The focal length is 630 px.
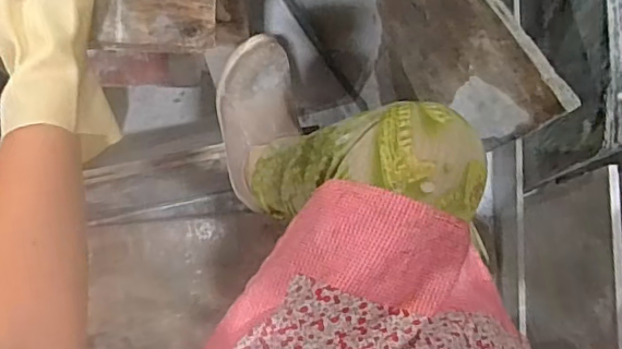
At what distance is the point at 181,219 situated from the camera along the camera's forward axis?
1.17 metres

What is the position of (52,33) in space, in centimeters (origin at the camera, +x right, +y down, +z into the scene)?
(-15.7, -8.5, 38.8)

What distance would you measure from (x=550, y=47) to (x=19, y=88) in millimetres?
673

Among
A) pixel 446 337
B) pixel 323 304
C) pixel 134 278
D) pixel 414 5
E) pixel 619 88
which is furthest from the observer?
pixel 134 278

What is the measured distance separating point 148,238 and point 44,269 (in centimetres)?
85.4

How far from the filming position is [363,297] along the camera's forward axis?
42.6cm

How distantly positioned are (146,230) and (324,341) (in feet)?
2.62

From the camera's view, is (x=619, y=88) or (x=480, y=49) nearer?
(x=619, y=88)

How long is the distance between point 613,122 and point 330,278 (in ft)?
1.32

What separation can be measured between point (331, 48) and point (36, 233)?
3.065 feet

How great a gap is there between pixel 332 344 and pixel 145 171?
0.47 meters

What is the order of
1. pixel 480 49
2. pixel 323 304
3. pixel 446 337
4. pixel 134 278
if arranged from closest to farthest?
pixel 323 304, pixel 446 337, pixel 480 49, pixel 134 278

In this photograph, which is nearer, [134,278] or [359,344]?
[359,344]

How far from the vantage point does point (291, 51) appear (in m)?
1.28

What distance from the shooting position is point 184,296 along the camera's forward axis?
3.790 ft

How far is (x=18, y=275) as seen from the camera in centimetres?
31.9

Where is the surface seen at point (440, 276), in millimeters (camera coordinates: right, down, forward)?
(92, 73, 443)

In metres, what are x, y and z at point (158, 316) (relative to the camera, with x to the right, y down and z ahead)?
(-0.281, 0.264, 1.153)

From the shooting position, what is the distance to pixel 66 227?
35.4 centimetres

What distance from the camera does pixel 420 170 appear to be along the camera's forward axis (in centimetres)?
42.4

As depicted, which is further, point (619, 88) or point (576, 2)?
point (576, 2)

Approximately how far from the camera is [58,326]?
0.32 metres

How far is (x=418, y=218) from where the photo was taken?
421 mm
